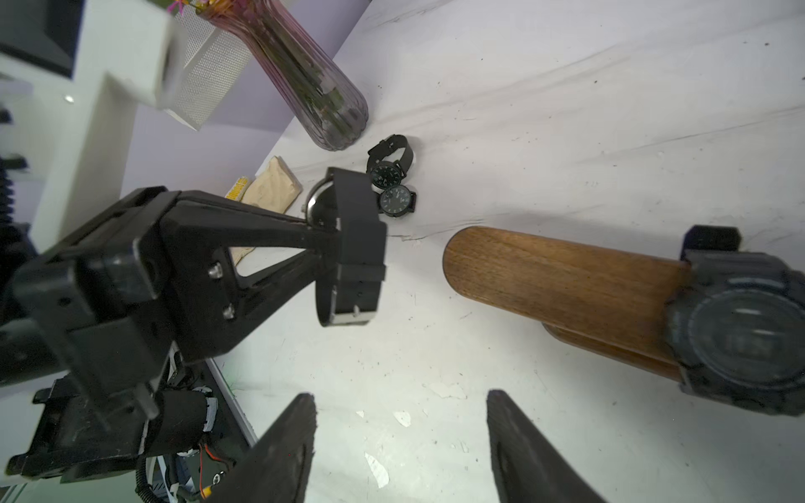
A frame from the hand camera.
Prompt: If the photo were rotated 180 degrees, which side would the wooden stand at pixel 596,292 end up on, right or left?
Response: left

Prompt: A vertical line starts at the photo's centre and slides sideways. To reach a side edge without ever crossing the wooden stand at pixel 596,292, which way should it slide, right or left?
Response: left

